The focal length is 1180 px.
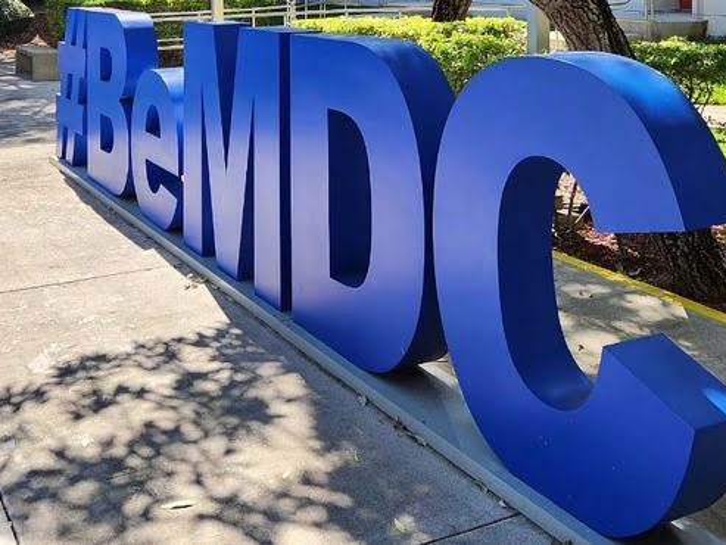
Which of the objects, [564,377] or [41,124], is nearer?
[564,377]

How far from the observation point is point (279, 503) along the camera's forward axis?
439 centimetres

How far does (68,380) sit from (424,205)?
2017mm

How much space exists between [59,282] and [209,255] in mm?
954

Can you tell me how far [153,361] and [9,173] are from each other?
18.5 feet

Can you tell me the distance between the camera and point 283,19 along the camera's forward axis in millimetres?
20797

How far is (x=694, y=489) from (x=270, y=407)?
2.17m

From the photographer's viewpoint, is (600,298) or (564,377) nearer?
(564,377)

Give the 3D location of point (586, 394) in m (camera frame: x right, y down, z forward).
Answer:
(0.82, 0.44, 4.31)

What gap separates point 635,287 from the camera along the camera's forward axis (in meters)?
6.97

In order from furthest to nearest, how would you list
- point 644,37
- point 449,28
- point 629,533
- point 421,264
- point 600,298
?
1. point 644,37
2. point 449,28
3. point 600,298
4. point 421,264
5. point 629,533

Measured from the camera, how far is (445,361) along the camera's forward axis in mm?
5837

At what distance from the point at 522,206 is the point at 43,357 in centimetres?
281

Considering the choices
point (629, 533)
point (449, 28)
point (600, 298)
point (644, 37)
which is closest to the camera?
point (629, 533)

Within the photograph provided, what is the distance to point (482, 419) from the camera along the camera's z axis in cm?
464

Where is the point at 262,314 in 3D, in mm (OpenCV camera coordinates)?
(-547, 229, 6469)

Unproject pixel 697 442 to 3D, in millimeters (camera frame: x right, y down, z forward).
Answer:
(1011, 515, 3555)

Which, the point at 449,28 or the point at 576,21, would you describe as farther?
the point at 449,28

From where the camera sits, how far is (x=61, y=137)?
1112 centimetres

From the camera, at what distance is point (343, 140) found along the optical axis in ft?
18.6

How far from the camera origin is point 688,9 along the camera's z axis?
19633 millimetres

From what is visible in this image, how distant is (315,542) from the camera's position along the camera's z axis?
13.5 ft

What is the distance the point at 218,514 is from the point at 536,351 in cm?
133
